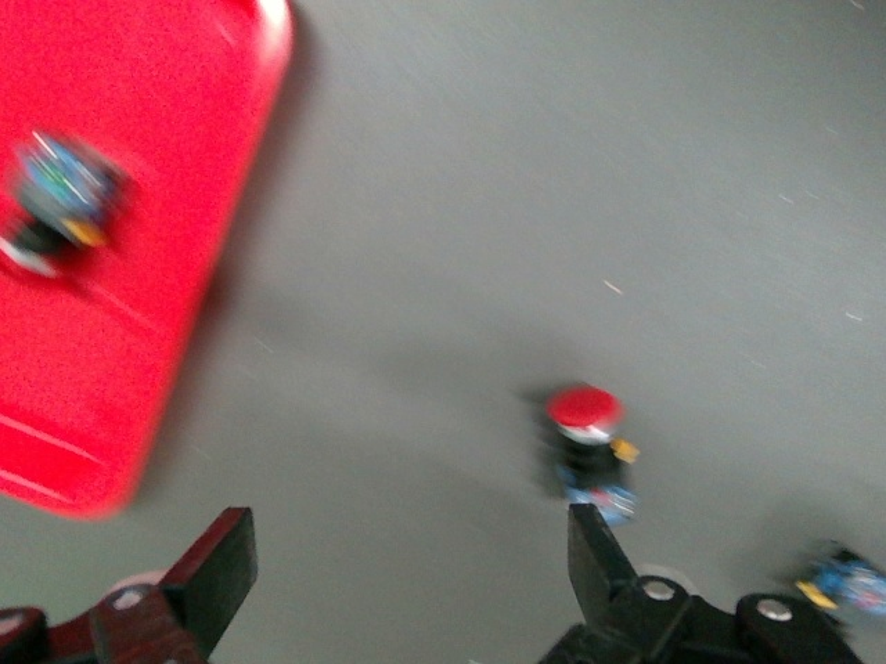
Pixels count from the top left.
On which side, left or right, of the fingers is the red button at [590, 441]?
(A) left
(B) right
(B) right
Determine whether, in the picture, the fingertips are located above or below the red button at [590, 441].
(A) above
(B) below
(B) below
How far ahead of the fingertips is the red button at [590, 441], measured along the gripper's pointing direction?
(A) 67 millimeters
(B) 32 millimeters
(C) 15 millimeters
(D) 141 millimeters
(D) 141 millimeters
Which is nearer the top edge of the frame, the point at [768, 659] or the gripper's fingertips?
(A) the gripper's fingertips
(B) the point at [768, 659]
(A) the gripper's fingertips
